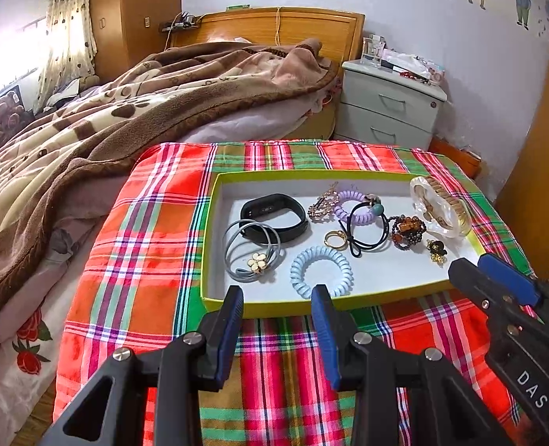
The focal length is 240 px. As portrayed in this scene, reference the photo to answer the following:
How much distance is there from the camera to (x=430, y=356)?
6.1cm

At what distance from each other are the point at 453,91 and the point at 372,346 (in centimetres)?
138.1

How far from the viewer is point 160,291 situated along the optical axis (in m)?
0.184

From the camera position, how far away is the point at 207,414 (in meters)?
0.120

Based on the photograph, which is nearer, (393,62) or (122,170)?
(122,170)

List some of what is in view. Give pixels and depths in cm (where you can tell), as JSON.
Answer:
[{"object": "gold ring", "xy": [336, 238]}, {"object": "flower", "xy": [257, 262], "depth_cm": 19.1}, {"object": "yellow-green tray", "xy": [371, 299], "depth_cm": 16.3}, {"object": "brown blanket", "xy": [122, 117], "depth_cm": 56.7}, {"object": "plaid cloth", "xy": [134, 242], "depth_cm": 21.8}, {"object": "bead bracelet", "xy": [408, 231]}]

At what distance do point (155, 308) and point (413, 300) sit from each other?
0.225 m

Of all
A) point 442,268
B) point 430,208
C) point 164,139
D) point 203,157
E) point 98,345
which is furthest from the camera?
point 164,139

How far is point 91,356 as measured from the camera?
0.131 metres

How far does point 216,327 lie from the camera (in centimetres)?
8.5

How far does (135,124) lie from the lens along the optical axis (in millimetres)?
399

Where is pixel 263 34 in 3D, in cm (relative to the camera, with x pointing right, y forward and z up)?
(-6.6, 111.1, 111.3)

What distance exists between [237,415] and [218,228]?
0.532ft

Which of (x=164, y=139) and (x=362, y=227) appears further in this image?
(x=164, y=139)

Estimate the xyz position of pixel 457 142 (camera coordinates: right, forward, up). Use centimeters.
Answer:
(88.9, 87.8, 40.1)

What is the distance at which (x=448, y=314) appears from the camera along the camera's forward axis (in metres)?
0.172

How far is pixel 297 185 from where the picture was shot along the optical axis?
26.7 cm
